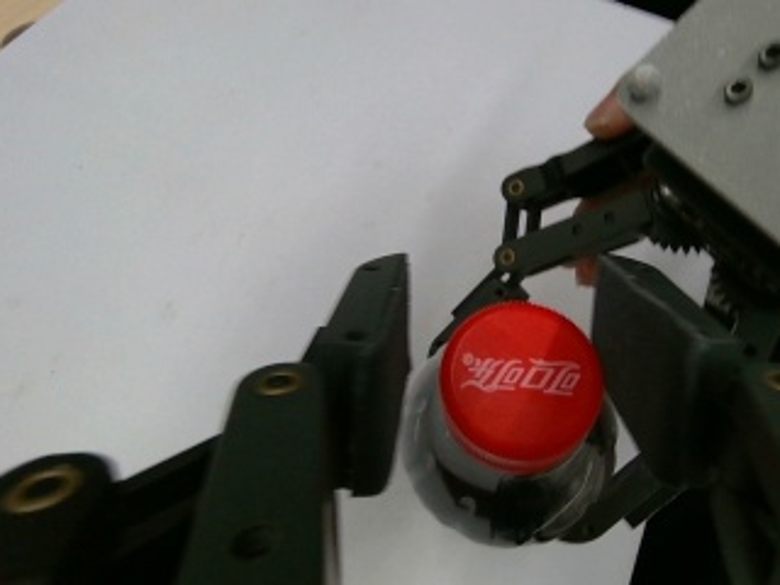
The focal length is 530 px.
What's the length of the vector from the red cap at (520,369) to the bottle at (510,422) (meters)?
Answer:
0.009 m
How wide is the red cap, so I know how far to open the claw?
A. 0.027 m
B. 0.047 m
Answer:
A.
Quick one: depth of the red cap?
A. 0.026 m
B. 0.049 m
C. 0.174 m
D. 0.092 m
Answer:
D.
